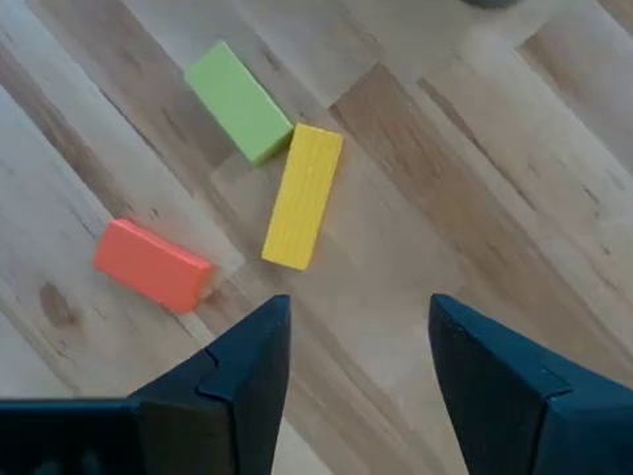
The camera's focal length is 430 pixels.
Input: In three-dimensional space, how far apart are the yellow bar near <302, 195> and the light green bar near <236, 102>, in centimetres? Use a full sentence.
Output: From the yellow bar near <302, 195> to the light green bar near <236, 102> it is 6.0 centimetres.
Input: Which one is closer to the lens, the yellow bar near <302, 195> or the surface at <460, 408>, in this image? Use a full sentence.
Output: Depth-wise, of the yellow bar near <302, 195> and the surface at <460, 408>, the nearer is the surface at <460, 408>.
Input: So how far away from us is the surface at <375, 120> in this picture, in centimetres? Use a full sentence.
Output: The camera sees the surface at <375, 120> at a depth of 23.0 centimetres.
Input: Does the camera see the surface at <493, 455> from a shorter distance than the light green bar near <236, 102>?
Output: Yep.
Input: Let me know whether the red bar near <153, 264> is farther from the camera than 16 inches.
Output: Nope.
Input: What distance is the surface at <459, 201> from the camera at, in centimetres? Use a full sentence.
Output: The distance from the camera to the surface at <459, 201> is 22.5 centimetres.
